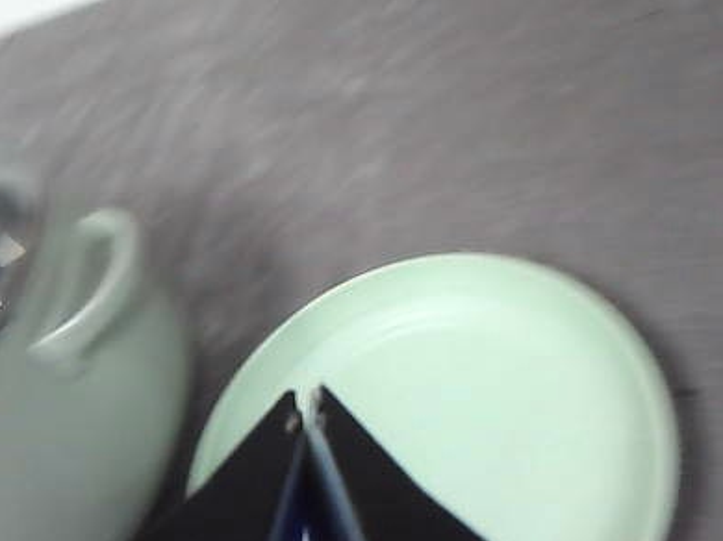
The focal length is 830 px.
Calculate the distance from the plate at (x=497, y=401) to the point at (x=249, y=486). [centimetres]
That's roughly 27.8 centimetres.
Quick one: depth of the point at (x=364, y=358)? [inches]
The depth is 15.9 inches.
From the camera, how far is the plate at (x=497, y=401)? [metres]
Its depth is about 0.363 metres.
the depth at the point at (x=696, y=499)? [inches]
It's 12.2 inches away.
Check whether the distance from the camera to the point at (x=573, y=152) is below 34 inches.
yes
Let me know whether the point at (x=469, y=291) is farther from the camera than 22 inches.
no
